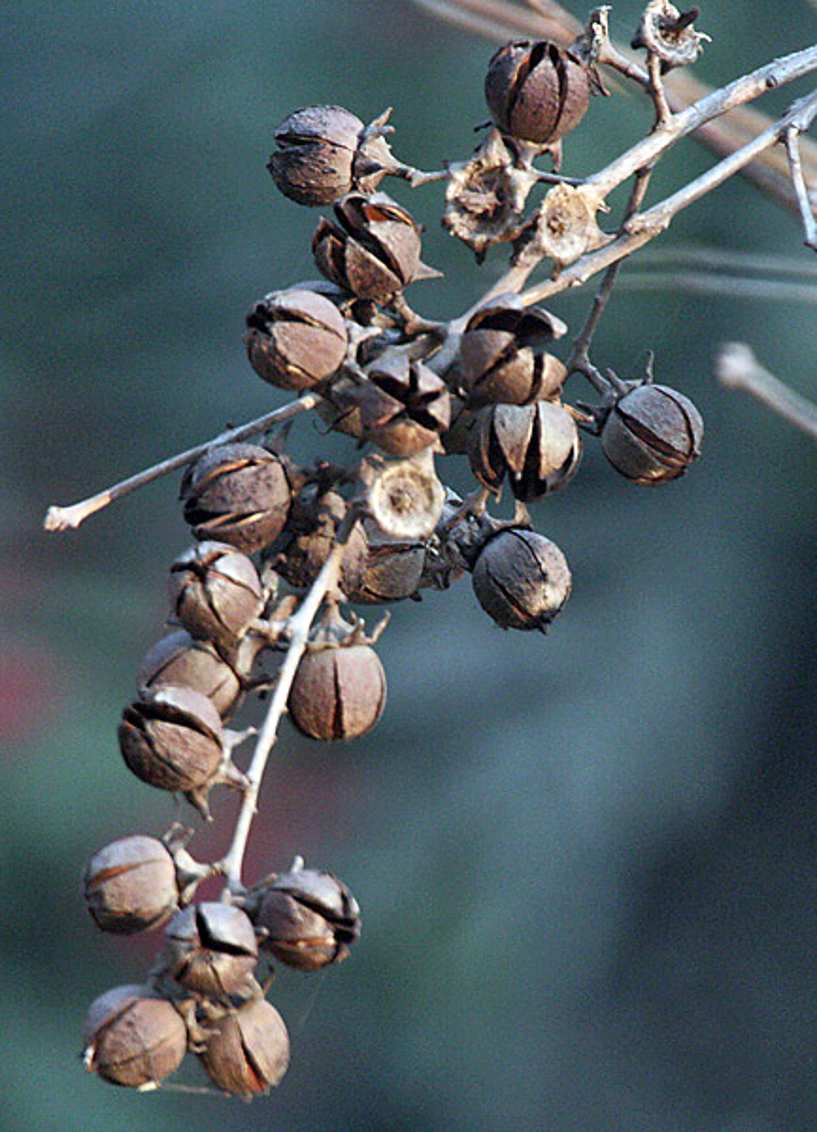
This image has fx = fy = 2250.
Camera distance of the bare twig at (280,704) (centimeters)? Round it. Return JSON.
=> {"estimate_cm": 21}
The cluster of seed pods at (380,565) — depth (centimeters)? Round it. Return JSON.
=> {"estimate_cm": 23}
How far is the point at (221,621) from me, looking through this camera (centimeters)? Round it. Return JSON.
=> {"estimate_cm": 21}
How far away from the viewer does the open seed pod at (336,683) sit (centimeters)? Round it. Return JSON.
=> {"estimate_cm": 22}
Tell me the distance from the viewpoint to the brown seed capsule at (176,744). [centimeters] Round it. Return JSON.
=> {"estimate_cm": 21}
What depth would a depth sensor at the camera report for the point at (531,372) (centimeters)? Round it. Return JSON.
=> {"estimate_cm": 21}
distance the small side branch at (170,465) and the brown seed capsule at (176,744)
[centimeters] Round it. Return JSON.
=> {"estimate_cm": 3}
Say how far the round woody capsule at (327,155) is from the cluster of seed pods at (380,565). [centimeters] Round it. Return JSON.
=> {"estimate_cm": 5}
